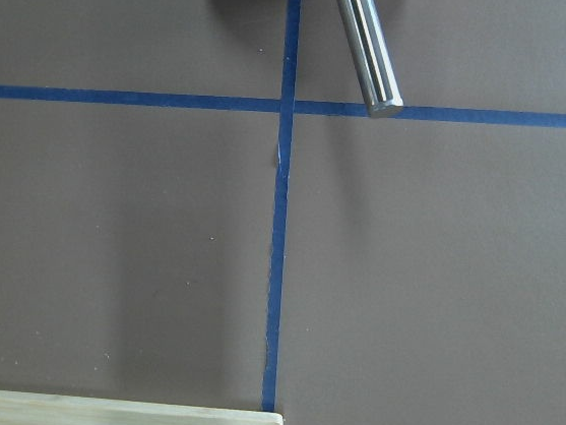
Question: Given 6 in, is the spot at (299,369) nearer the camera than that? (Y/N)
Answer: N.

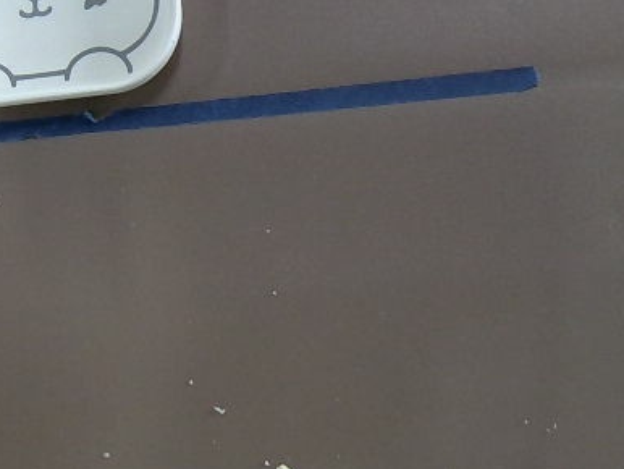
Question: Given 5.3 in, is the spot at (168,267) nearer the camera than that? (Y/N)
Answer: N.

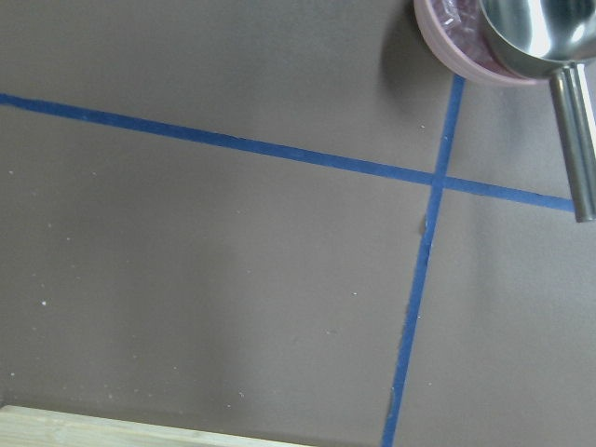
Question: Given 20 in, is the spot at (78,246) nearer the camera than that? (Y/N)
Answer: Y.

